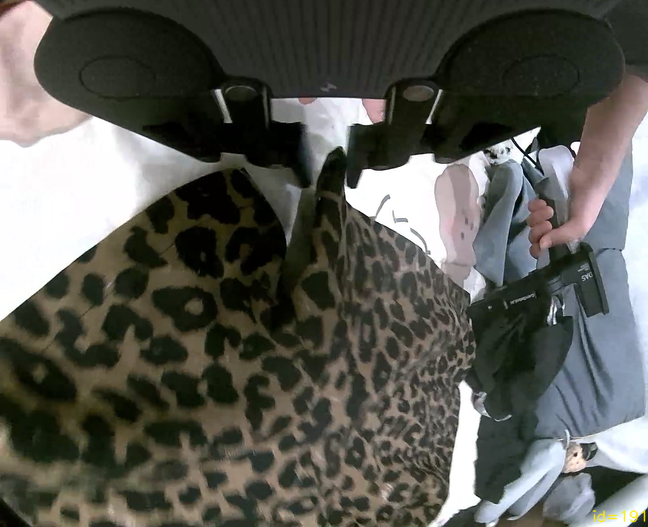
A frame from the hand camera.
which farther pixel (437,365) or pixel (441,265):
pixel (441,265)
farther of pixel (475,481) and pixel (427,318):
pixel (475,481)
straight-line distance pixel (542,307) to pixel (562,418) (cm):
38.6
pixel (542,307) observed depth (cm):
39.3
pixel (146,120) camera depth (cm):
6.2
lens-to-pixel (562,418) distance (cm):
47.3
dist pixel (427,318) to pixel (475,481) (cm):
44.0
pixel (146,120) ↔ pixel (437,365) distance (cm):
32.1
